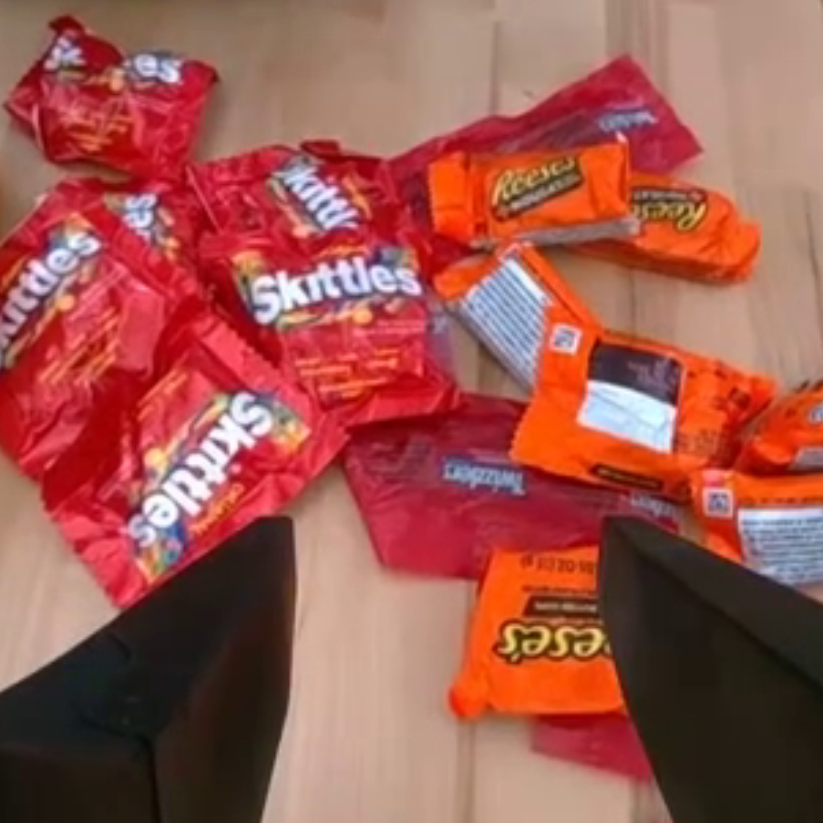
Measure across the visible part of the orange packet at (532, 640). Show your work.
True size ≈ 4.3 cm
Opposite edges: (529, 553), (536, 711)
Apparent size = √((536 - 529)² + (711 - 553)²) = 158 px
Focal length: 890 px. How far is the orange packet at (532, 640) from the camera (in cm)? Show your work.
Depth = focal length × true size / apparent size = 890 × 4.3 / 158 = 24.2 cm
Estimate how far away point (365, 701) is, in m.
0.25
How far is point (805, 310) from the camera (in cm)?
31.0
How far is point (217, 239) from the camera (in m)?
0.30
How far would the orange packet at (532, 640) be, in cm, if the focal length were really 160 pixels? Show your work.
Depth = focal length × true size / apparent size = 160 × 4.3 / 158 = 4.4 cm
